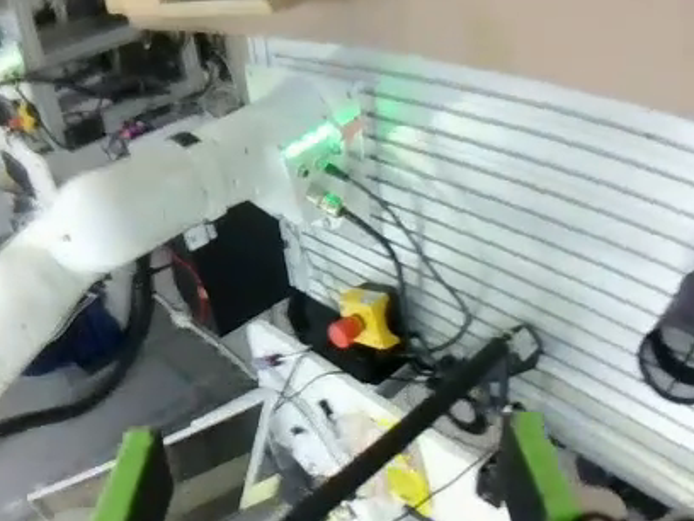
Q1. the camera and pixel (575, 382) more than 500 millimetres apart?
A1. Yes

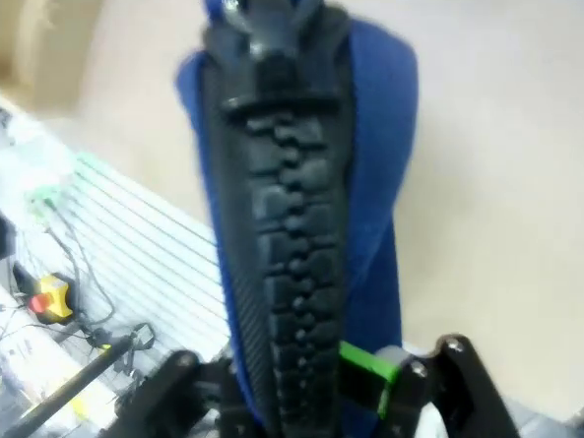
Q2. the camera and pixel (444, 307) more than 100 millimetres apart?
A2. Yes

